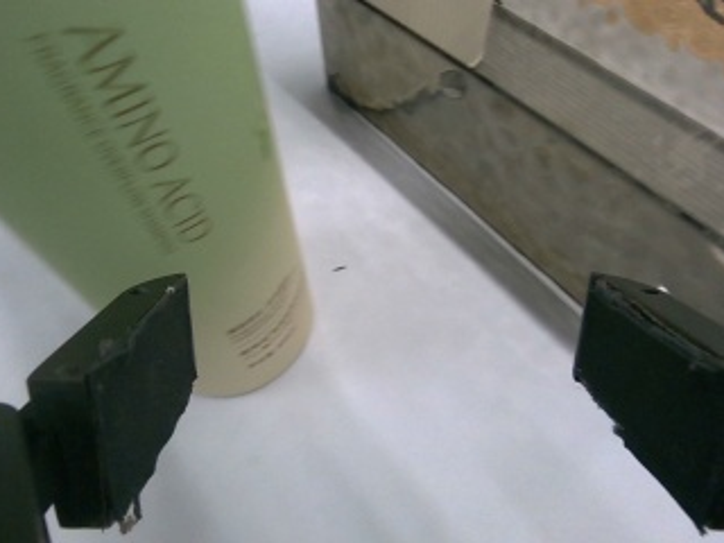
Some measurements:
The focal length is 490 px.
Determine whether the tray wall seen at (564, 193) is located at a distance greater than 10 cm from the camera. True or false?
true
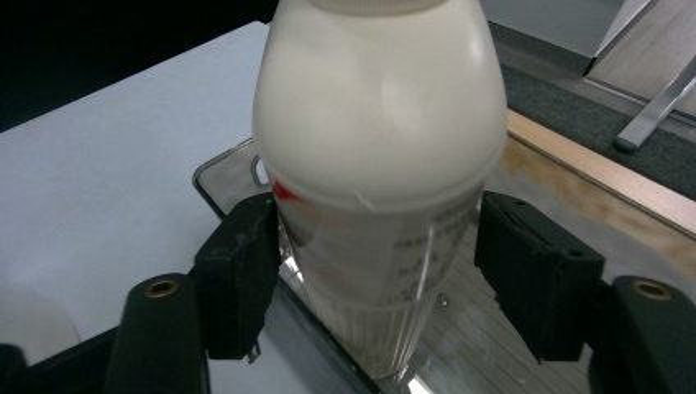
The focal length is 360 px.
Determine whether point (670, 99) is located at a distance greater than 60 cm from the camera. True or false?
true
